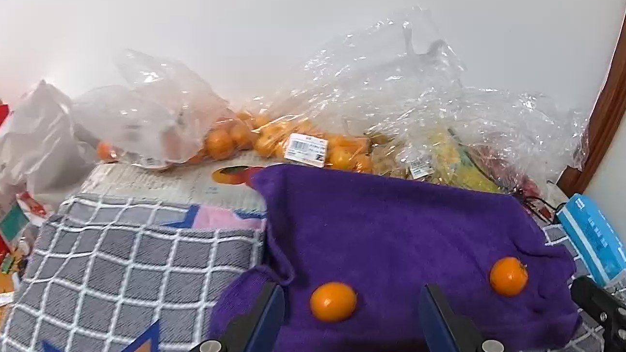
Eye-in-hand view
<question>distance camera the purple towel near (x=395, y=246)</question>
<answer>31.7 centimetres</answer>
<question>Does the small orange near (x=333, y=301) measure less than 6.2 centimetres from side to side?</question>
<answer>yep</answer>
